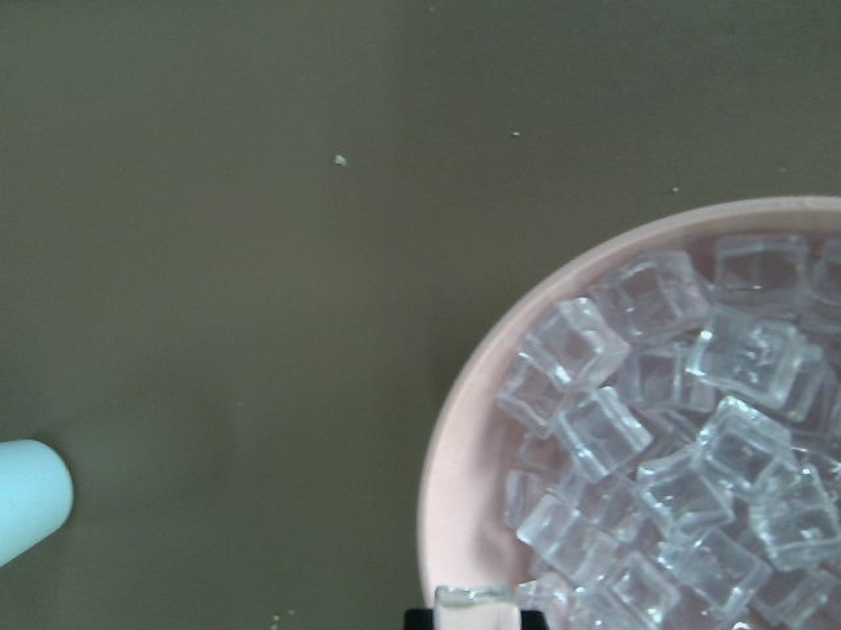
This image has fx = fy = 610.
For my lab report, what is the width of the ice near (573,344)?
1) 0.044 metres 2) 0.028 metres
2)
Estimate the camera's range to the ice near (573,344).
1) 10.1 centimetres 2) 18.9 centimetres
2)
